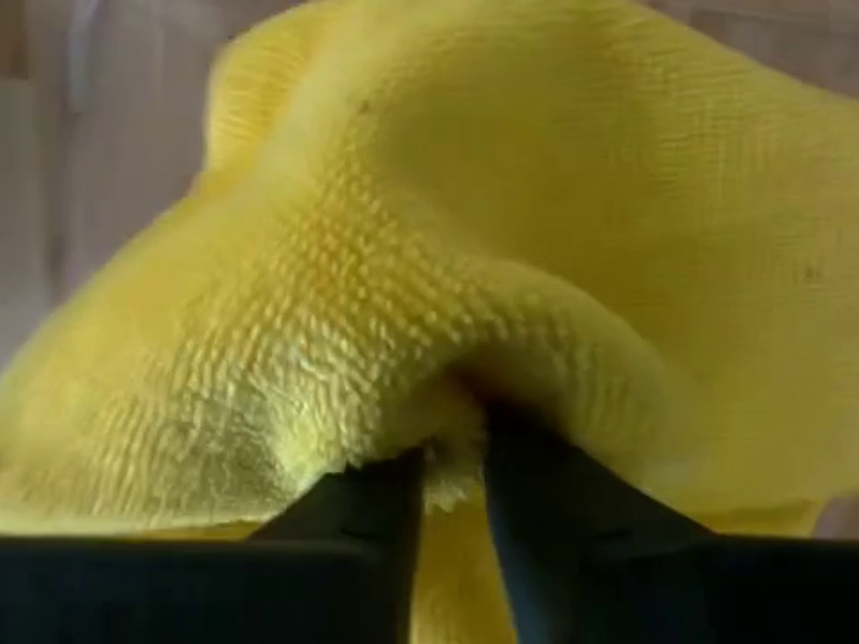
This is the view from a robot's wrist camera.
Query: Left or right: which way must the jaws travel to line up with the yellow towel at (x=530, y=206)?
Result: right
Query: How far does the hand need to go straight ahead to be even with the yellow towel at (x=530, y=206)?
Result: 0.007 meters
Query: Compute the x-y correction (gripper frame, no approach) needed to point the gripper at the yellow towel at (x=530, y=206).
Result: 0.012 meters right and 0.041 meters up
